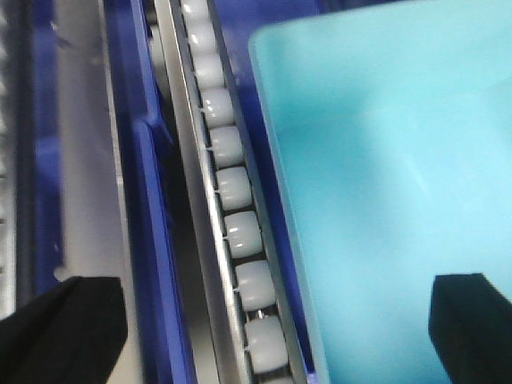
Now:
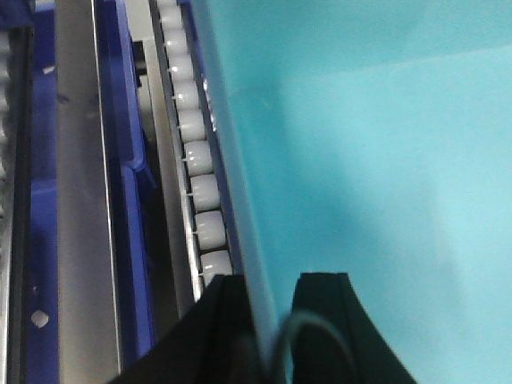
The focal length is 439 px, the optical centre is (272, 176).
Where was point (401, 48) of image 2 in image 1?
out of view
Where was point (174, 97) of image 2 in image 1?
[188, 38]
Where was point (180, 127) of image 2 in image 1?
[196, 70]
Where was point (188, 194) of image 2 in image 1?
[209, 144]
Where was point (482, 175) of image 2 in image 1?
out of view
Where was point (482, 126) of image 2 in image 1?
out of view
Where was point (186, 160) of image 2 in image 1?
[204, 107]
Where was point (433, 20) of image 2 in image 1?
out of view
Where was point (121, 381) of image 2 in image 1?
on the gripper
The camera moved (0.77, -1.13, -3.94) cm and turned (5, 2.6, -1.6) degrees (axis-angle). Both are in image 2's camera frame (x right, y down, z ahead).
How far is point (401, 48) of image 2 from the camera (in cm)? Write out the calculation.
Same point in image 1: out of view, so can't triangulate
Depth by eye ~ 23.9 cm
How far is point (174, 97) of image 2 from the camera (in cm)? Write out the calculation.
Same point in image 1: (188, 38)
Lens distortion: small
With the camera's turn undone = (188, 38) rotated by (-5, -2.6, 1.6) degrees = (173, 75)
Shift in y = 75 - 97 = -22 px
Pixels from centre = 75 - 176 = -101 px
Depth = (focal length * move down - pixels from centre * move ahead) / shift = (439 * (-1.13) - (-101) * (-3.94)) / (-22) = (-496.07 - 397.94) / (-22) = -894.01 / (-22) = 40.6 cm
